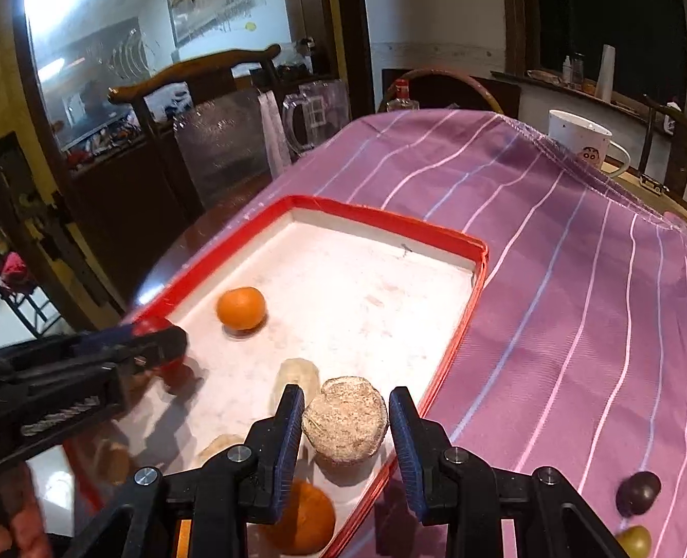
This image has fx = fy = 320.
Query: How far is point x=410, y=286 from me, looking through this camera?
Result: The camera is 9.2 inches from point x=410, y=286.
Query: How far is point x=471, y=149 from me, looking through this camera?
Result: The camera is 14.7 inches from point x=471, y=149.
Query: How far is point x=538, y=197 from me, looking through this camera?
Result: The camera is 12.6 inches from point x=538, y=197.
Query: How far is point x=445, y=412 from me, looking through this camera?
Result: The camera is 6.2 inches from point x=445, y=412.
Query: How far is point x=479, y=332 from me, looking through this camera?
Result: The camera is 7.7 inches from point x=479, y=332.
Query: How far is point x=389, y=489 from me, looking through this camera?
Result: The camera is 5.1 inches from point x=389, y=489.
